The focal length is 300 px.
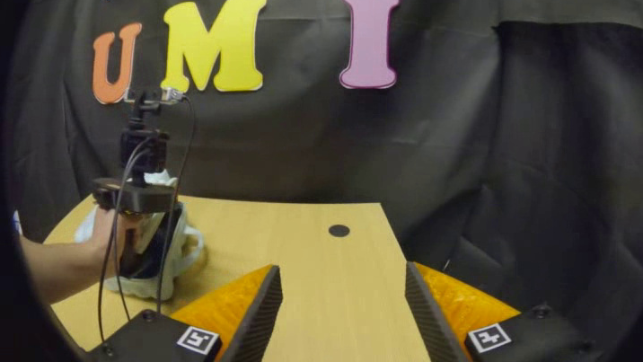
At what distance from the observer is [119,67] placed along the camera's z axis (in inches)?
29.66

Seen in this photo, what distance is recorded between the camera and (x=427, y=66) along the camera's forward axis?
0.737m

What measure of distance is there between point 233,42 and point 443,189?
2.853 feet

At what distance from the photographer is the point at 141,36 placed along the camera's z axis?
700mm

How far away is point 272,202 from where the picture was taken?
0.915 meters

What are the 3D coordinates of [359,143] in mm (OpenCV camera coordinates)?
(113, -126, 822)

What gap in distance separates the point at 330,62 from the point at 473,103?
49.0 centimetres

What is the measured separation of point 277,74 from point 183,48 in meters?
0.324

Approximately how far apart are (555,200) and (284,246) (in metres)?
0.816

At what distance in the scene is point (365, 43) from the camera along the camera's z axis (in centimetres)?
67.0

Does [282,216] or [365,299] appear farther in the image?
[282,216]

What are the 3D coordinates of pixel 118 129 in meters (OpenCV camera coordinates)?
(-0.782, -0.182, 0.857)

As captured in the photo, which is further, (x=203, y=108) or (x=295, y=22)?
(x=203, y=108)

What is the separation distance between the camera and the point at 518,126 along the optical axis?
0.753m

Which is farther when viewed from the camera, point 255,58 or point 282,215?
point 282,215

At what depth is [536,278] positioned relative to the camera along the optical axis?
28.23 inches

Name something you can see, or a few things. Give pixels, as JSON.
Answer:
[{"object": "case", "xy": [179, 247]}]

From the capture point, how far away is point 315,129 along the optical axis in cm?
79.3
